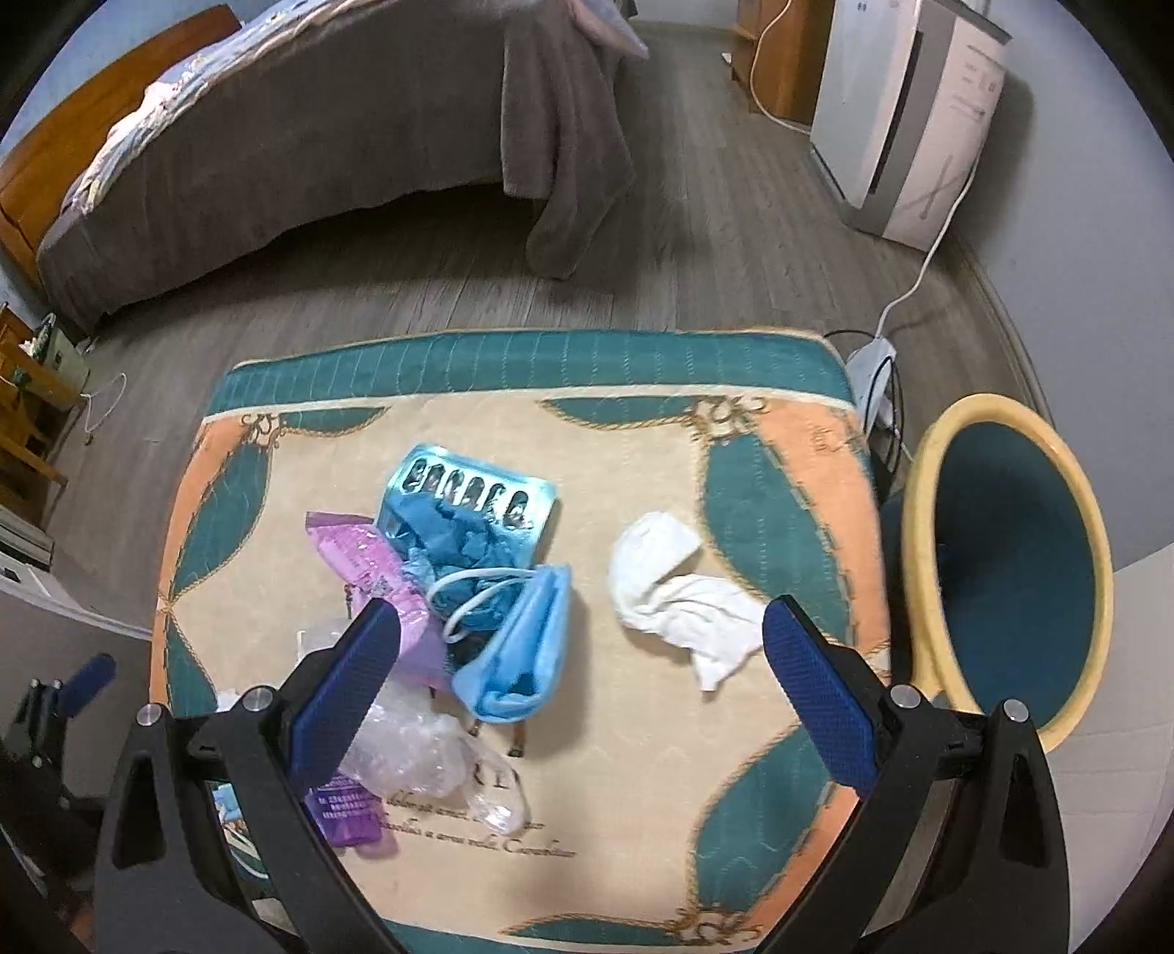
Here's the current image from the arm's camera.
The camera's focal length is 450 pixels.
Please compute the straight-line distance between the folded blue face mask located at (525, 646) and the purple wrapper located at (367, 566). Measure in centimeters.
About 9.3 cm.
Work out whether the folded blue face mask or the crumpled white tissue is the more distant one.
The crumpled white tissue.
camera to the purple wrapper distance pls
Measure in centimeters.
About 21.0 cm.
